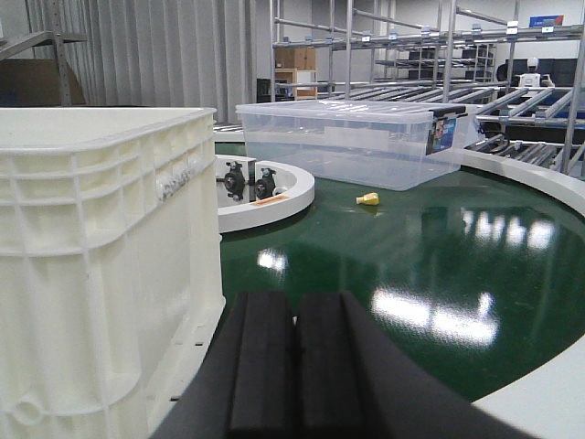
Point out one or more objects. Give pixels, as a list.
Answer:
- white inner ring (283, 206)
- clear lidded bin (357, 136)

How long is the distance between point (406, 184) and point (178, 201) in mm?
756

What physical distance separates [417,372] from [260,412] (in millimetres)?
31

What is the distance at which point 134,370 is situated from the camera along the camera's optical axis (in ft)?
0.86

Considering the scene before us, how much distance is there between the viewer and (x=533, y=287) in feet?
1.83

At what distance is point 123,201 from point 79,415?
11.9cm

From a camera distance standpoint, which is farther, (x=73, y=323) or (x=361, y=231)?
(x=361, y=231)

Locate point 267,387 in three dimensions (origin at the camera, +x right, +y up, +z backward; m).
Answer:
(-0.005, -0.033, -0.083)

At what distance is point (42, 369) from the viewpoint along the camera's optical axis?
239 millimetres

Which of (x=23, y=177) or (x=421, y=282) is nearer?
(x=23, y=177)

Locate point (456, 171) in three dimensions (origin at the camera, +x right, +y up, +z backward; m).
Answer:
(0.439, 0.091, -1.220)

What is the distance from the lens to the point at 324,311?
0.359 ft

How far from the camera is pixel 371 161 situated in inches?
42.91

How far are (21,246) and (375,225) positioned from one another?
632 mm

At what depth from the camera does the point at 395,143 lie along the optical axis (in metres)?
1.03

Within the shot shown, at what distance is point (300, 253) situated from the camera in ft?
2.19

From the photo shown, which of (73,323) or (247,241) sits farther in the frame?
(247,241)

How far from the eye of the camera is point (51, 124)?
1.535ft
